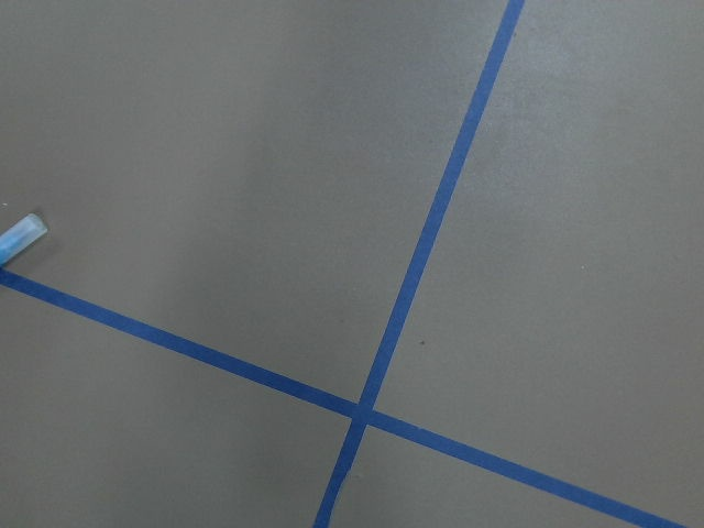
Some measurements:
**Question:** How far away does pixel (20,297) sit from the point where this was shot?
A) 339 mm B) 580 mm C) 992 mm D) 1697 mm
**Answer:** A)

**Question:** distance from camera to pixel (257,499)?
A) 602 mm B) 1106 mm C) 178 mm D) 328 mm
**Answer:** D)

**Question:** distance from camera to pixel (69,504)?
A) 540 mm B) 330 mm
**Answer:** B)

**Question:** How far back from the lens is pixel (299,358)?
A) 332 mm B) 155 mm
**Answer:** A)

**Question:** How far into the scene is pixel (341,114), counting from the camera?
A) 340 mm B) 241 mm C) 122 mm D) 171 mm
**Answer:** A)

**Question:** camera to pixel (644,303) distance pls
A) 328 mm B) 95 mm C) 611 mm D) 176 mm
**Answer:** A)

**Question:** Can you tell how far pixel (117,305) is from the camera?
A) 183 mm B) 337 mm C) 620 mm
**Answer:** B)

